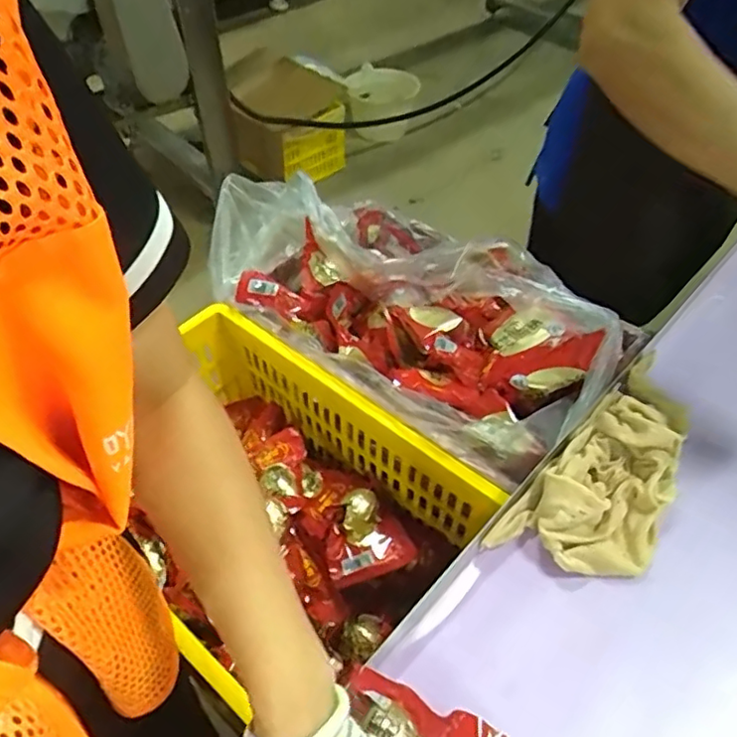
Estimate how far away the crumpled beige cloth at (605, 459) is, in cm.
57.7
